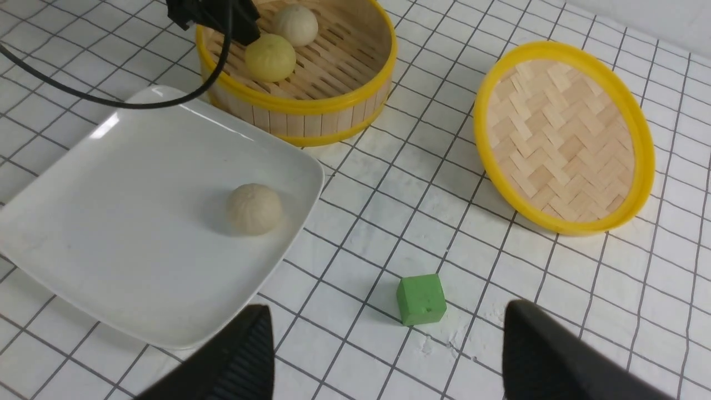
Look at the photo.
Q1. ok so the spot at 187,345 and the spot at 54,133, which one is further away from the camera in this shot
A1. the spot at 54,133

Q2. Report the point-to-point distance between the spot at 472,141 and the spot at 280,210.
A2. 9.8 in

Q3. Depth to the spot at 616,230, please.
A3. 21.6 in

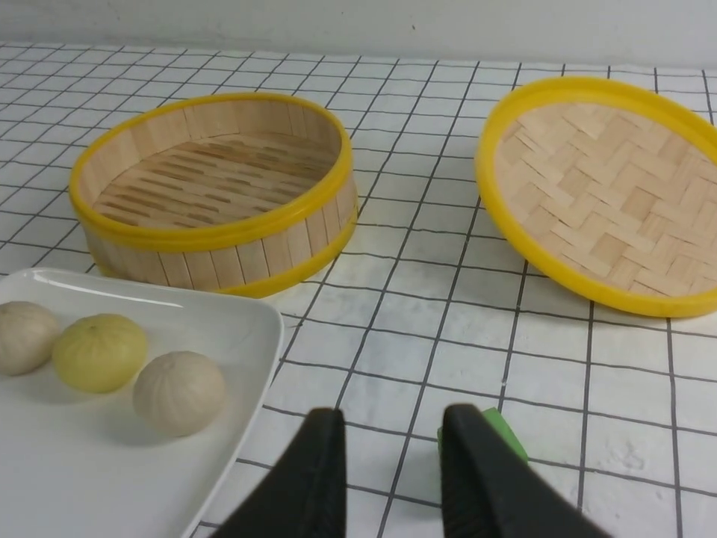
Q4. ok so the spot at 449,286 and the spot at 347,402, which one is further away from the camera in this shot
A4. the spot at 449,286

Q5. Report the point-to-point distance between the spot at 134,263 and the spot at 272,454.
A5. 7.3 in

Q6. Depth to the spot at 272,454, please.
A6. 15.5 in

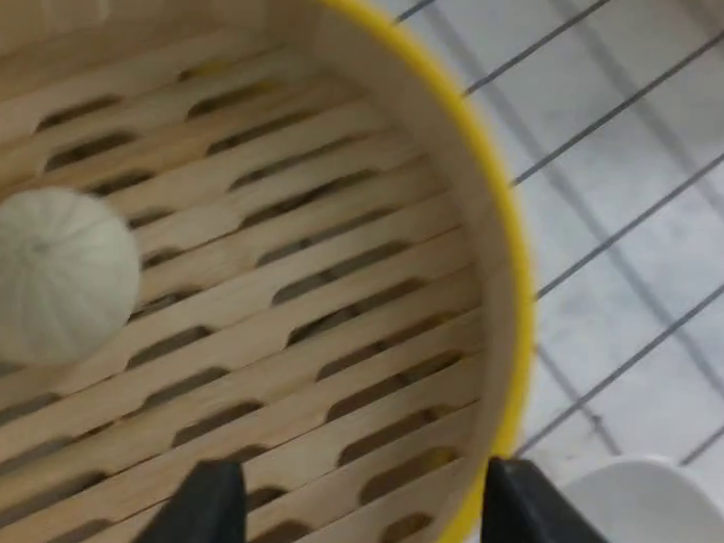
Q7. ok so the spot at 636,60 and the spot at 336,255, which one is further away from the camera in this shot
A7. the spot at 636,60

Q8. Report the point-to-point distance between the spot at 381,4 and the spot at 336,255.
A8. 5.0 in

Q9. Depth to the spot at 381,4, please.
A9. 15.1 in

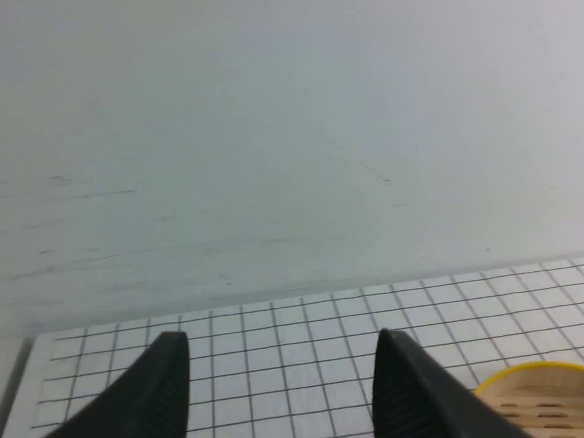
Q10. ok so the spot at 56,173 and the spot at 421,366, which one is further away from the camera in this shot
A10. the spot at 56,173

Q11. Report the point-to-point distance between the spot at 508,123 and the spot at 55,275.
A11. 26.1 in

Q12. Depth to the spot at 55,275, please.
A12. 30.2 in

